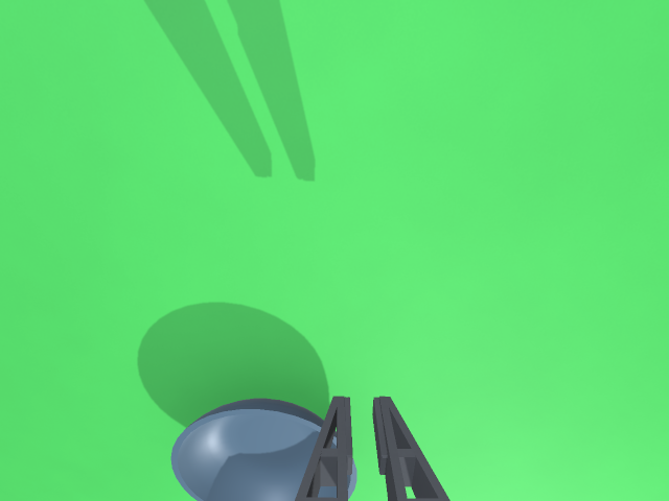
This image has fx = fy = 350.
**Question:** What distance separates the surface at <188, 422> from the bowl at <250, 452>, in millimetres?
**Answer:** 36 millimetres

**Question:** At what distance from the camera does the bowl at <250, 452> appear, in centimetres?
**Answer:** 18.5 centimetres

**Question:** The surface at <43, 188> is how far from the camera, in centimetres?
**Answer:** 12.9 centimetres

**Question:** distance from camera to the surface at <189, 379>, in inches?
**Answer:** 6.6 inches

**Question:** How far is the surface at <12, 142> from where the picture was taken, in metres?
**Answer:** 0.122 metres

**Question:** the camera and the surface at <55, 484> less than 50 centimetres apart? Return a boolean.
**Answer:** True

